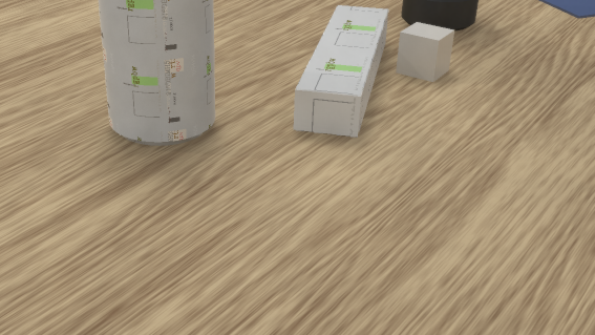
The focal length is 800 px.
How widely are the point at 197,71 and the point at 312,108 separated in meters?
0.091

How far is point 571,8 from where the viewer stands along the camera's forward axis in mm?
874

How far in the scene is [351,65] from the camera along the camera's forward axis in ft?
2.072

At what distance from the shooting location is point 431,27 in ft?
2.314

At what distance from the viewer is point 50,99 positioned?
0.641 m

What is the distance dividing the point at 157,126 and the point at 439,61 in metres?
0.261

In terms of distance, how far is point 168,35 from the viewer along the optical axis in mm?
532

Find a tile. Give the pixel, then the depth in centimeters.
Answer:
(585,4), 88.8 centimeters

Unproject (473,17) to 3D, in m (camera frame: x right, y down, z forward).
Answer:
(0.175, -0.149, 0.816)

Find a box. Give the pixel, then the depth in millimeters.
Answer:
(341, 72), 618 millimeters

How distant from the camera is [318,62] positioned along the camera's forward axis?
63.6cm

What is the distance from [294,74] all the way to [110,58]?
0.649ft

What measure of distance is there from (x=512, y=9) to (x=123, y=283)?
0.594 metres

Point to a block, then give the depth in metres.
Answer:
[424,51], 0.689 metres

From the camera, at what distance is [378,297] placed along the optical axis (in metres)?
0.432

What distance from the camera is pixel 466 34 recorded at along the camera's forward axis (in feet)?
2.639

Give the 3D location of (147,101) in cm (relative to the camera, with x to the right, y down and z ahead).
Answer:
(-10.5, -4.6, 55.3)

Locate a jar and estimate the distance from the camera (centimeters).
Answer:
(157,40), 53.2 centimeters
